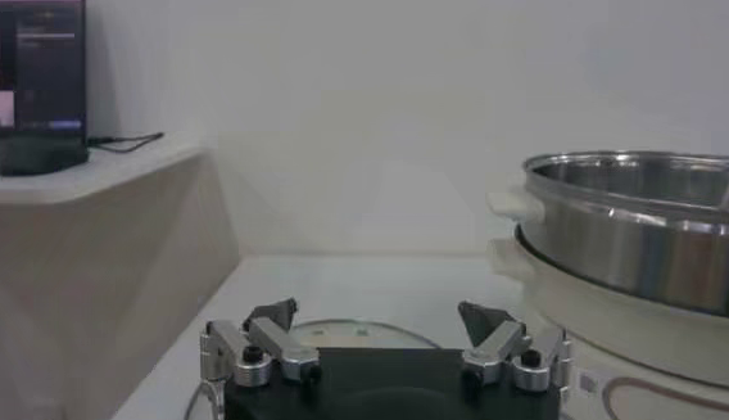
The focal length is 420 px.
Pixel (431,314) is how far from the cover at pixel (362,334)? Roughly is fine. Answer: 11 centimeters.
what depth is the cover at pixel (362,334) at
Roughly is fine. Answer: 54 centimeters.
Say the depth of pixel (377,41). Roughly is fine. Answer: 70 centimeters.
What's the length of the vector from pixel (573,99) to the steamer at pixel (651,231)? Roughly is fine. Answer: 47 centimeters.
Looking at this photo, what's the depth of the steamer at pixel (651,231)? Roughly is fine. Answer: 30 centimeters.
